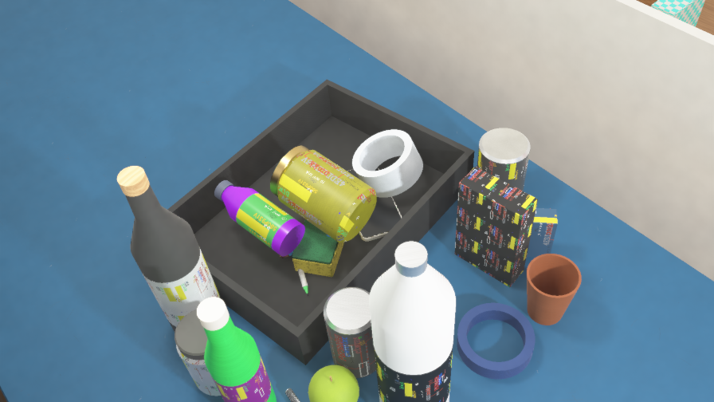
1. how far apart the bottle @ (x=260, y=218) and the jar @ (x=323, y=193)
roughly 10.0 cm
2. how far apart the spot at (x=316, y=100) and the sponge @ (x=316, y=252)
roughly 30.7 cm
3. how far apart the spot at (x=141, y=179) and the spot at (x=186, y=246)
roughly 11.4 cm
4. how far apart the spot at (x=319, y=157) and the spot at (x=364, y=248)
roughly 16.0 cm
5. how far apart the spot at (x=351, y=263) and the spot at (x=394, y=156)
roughly 20.5 cm
